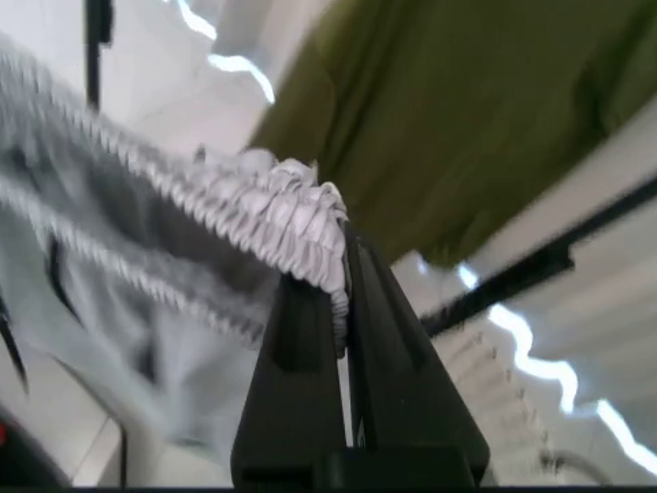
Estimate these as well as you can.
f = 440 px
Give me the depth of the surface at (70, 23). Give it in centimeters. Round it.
Close to 130 centimeters.
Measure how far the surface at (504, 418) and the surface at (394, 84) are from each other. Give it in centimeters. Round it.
The distance is about 64 centimeters.
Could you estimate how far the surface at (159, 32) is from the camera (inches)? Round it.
Roughly 57 inches from the viewpoint.
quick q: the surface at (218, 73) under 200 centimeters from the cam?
Yes
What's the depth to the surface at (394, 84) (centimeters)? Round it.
42 centimeters from the camera.
